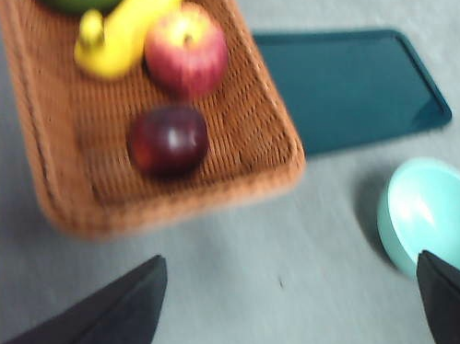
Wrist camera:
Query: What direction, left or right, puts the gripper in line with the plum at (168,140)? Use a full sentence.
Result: For alignment with the plum at (168,140), the direction of travel is left.
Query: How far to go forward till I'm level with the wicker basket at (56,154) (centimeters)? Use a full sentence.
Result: The remaining forward travel before the fingers are even with the wicker basket at (56,154) is 16.6cm.
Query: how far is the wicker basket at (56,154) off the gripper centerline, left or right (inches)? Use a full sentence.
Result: To line the gripper up with the wicker basket at (56,154), it needs to move 6.4in to the left.
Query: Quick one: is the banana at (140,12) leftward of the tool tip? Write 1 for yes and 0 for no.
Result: 1
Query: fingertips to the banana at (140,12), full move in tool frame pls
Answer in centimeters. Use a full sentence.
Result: Measured from the fingertips in the end effector's frame, the banana at (140,12) lies 13.5cm to the left, 6.7cm up and 28.7cm forward.
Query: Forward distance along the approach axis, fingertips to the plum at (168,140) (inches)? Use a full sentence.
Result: Depth-wise, along the approach, the plum at (168,140) lies in front of the fingers by 7.9in.
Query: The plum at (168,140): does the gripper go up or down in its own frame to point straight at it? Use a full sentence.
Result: To aim directly at the plum at (168,140), the end effector must shift, in its own frame, down.
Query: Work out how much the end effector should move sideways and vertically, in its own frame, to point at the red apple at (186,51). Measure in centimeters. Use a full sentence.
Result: To line the gripper up with the red apple at (186,51) in its own frame, it should move 9.0cm to the left and 3.7cm up.
